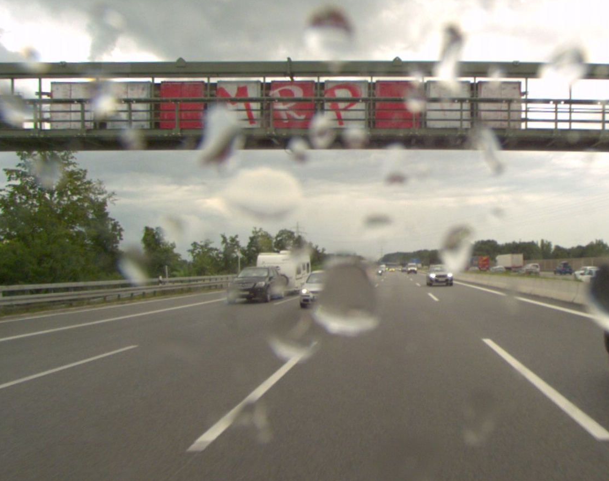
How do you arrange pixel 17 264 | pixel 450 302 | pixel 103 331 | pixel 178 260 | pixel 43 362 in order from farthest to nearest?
1. pixel 178 260
2. pixel 17 264
3. pixel 450 302
4. pixel 103 331
5. pixel 43 362

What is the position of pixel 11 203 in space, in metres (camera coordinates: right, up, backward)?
(-22.47, 2.73, -45.57)

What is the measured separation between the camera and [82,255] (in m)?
47.1

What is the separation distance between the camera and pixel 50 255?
138 ft

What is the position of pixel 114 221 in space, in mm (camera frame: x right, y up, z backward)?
(-18597, 1695, -56772)

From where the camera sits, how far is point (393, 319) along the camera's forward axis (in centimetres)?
1532

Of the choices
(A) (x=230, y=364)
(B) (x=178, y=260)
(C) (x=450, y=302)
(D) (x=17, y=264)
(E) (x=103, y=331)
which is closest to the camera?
(A) (x=230, y=364)

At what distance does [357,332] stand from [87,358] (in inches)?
228

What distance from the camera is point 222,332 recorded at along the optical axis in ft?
45.7

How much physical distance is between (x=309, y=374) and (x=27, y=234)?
43.0 m

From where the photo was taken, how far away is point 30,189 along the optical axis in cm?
4720

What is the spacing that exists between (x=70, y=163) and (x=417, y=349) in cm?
4524

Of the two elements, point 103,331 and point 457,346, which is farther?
point 103,331

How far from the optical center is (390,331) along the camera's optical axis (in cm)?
1250

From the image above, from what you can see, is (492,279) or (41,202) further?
(41,202)

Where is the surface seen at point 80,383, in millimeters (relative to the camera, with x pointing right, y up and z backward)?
(-3279, -2221, -8309)

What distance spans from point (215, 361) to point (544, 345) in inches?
245

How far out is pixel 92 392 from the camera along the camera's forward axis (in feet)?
24.9

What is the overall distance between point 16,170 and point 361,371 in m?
46.2

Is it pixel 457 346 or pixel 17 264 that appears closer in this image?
pixel 457 346

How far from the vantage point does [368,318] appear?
15.7 meters

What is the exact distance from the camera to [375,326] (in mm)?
13484

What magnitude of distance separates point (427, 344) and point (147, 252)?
2456 inches
